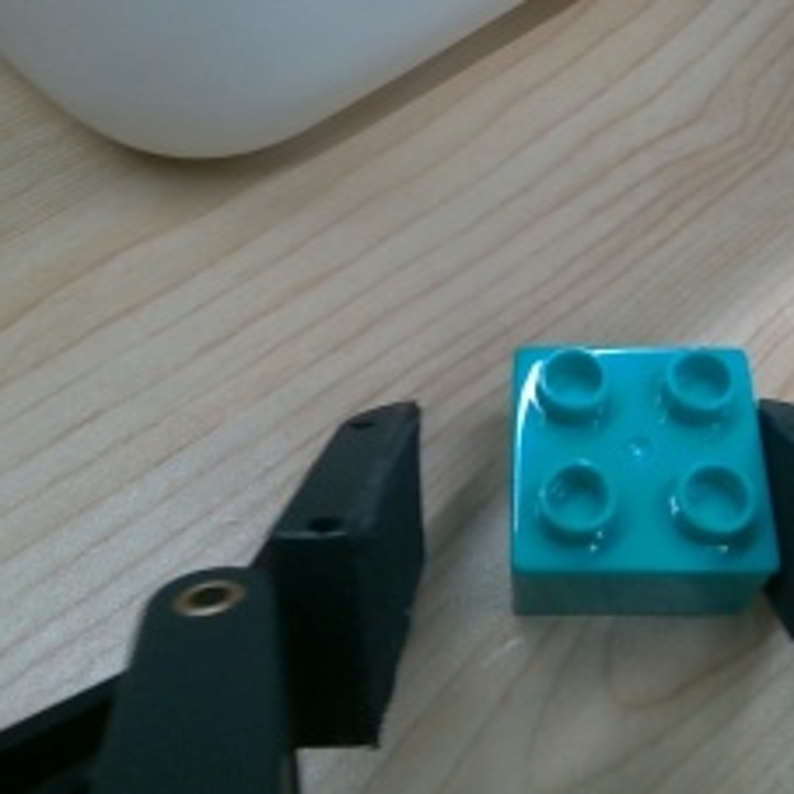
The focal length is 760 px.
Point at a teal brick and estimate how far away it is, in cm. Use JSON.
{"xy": [645, 477], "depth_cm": 9.2}
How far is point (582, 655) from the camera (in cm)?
10.1
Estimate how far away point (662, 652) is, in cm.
10.1
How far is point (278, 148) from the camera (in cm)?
14.8
